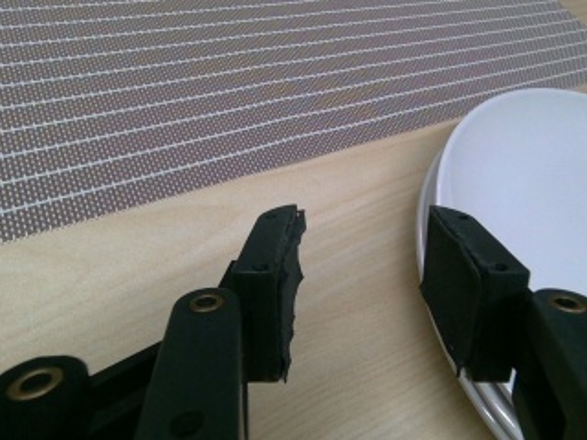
[request] What distance separates the spot at pixel (x=351, y=52) from the camera? Report lengths in metres.
[reply] 0.236
[request] Need depth of the desk at (x=125, y=275) from the camera. Report lengths in metres.
[reply] 0.151
[request] How far is the plates at (x=584, y=200) from where the picture was taken? Report lengths in metres.
[reply] 0.198
